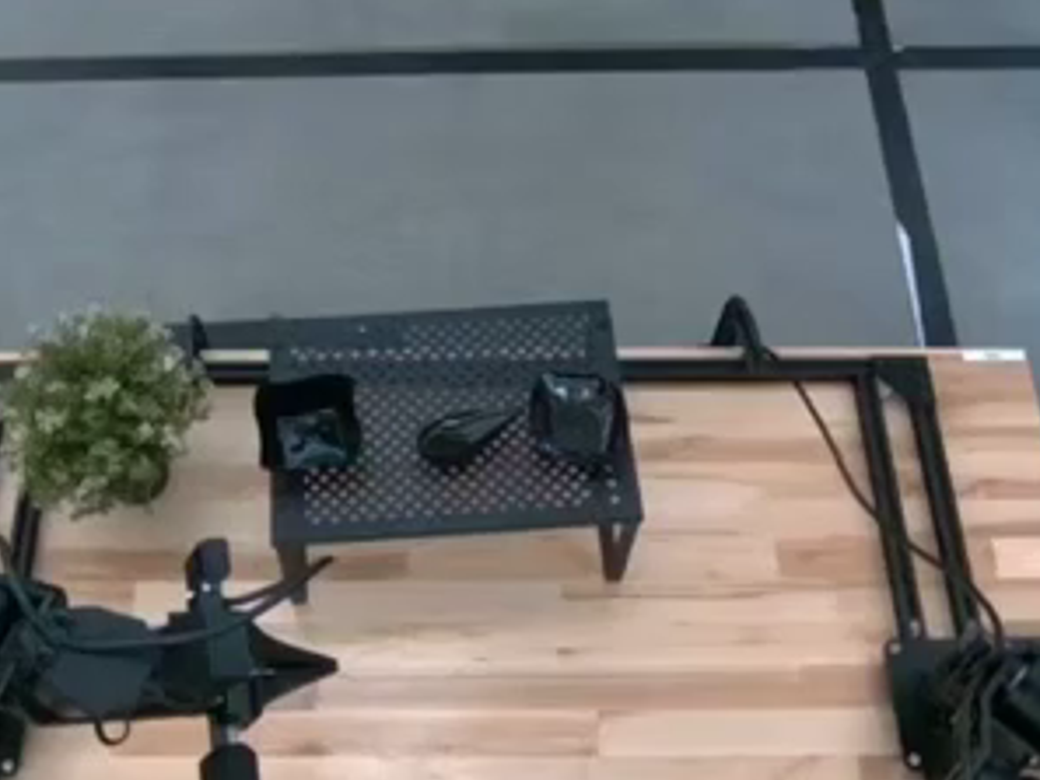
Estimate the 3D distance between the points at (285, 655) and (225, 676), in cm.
9.5
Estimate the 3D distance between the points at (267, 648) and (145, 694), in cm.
9.2
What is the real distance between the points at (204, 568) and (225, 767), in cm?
13.6
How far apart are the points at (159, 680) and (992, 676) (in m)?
0.512
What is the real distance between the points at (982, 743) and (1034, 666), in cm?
6.1
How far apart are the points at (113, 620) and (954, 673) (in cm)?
65.7
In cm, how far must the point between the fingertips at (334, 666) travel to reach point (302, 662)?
2.4
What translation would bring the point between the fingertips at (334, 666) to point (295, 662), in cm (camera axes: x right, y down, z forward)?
-2.6, -0.4, -1.1
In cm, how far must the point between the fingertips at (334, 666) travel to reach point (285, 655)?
4.3
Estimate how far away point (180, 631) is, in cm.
71.1
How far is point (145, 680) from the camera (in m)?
0.717
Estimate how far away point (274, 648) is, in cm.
77.5
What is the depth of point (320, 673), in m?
0.790
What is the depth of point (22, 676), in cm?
66.9
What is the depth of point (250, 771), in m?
0.723
